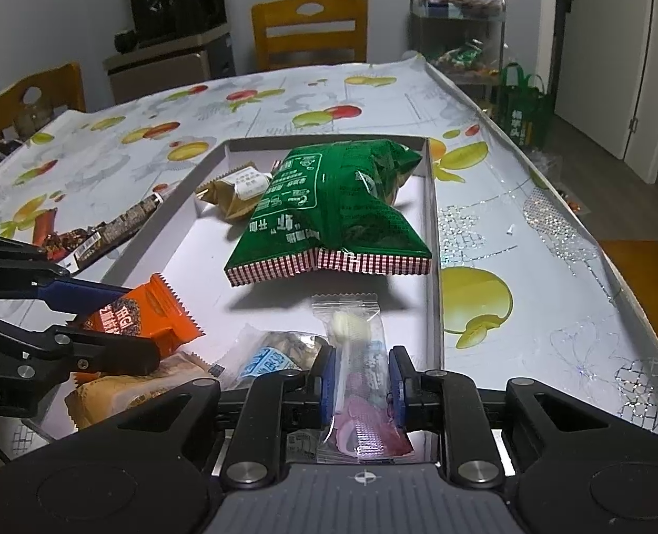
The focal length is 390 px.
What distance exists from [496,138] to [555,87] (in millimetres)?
2693

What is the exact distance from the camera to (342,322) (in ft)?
0.491

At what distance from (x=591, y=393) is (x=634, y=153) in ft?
8.007

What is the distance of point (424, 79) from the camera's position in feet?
1.808

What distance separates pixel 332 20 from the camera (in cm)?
121.6

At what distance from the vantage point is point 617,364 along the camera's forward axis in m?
0.148

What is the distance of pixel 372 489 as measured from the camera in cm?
5.2

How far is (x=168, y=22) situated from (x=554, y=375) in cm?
163.7

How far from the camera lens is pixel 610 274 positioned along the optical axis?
0.177 metres

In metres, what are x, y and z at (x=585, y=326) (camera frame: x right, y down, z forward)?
(0.134, 0.032, 0.173)

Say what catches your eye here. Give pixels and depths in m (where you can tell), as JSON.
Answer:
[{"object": "clear packet", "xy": [351, 328]}, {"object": "green bag", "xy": [330, 213], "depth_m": 0.202}, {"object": "orange packet", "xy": [157, 310], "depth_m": 0.182}, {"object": "pale bread packet", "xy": [120, 391], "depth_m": 0.138}]

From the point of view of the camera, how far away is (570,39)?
1.964 m

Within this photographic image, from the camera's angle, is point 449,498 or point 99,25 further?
point 99,25

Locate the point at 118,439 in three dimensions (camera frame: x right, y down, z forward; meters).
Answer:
(-0.040, 0.032, 0.060)

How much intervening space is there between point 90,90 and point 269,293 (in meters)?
1.865

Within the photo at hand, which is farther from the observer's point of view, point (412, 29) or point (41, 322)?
point (412, 29)

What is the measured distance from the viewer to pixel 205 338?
0.714ft

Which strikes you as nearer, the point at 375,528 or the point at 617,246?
the point at 375,528
